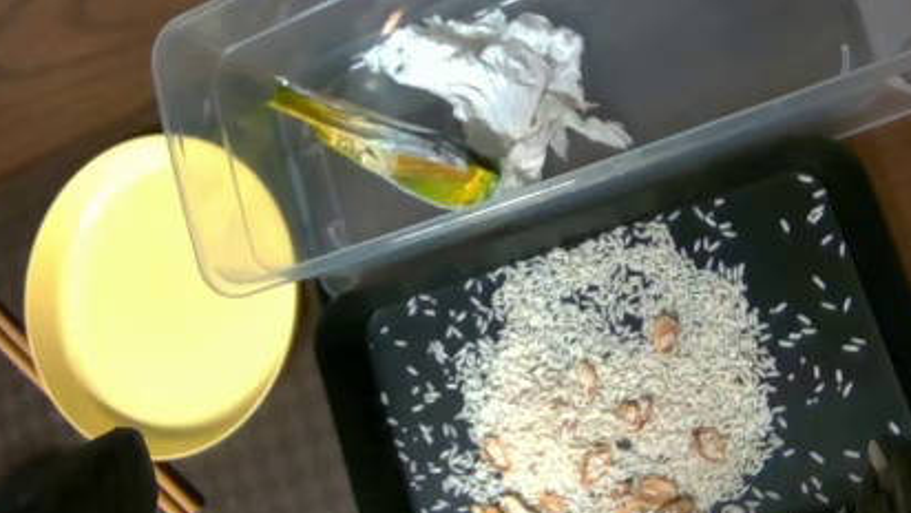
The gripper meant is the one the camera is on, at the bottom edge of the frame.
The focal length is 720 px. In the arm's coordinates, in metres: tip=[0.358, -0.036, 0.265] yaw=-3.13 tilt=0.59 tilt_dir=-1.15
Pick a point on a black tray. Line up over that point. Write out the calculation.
Black tray: at (761, 189)
Going straight down, the gripper lands at: (643, 360)
Offset right in the picture: about 0.058 m
Offset up in the picture: about 0.083 m
Picture right, in the arm's axes = (cos(yaw), sin(yaw)) = (cos(-3.13), sin(-3.13)) = (-1.000, -0.012)
Picture up, in the arm's axes = (-sin(yaw), cos(yaw)) = (0.012, -1.000)
Move = offset right * picture right + offset up * picture up = 0.058 * (-1.000, -0.012) + 0.083 * (0.012, -1.000) = (-0.057, -0.084) m
Goal = tip + move = (0.358, -0.036) + (-0.057, -0.084) = (0.301, -0.120) m
Distance to move = sqrt((-0.057)^2 + (-0.084)^2) = 0.102 m
Lined up to begin with (within 0.02 m)? 0.102 >= 0.02, so no
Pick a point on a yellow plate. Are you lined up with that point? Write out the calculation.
Yellow plate: at (158, 350)
Going straight down, the gripper lands at: (643, 360)
Offset right in the picture: about -0.284 m
Offset up in the picture: about -0.001 m
Picture right, in the arm's axes = (cos(yaw), sin(yaw)) = (cos(-3.13), sin(-3.13)) = (-1.000, -0.012)
Picture up, in the arm's axes = (-sin(yaw), cos(yaw)) = (0.012, -1.000)
Move = offset right * picture right + offset up * picture up = -0.284 * (-1.000, -0.012) + (-0.001) * (0.012, -1.000) = (0.284, 0.004) m
Goal = tip + move = (0.358, -0.036) + (0.284, 0.004) = (0.642, -0.032) m
Distance to move = sqrt(0.284^2 + 0.004^2) = 0.284 m
Lined up (within 0.02 m)? 0.284 >= 0.02, so no
